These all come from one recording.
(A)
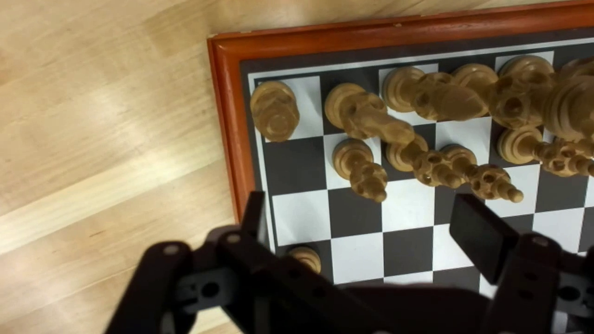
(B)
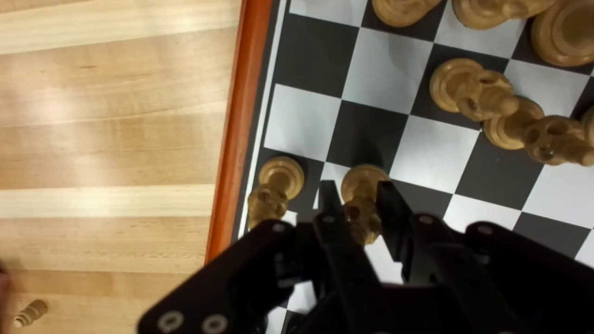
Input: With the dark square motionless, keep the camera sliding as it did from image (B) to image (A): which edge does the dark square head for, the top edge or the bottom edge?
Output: the bottom edge
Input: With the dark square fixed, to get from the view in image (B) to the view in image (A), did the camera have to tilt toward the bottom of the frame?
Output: no
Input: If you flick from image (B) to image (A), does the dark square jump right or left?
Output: right
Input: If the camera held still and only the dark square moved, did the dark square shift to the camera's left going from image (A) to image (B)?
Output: yes
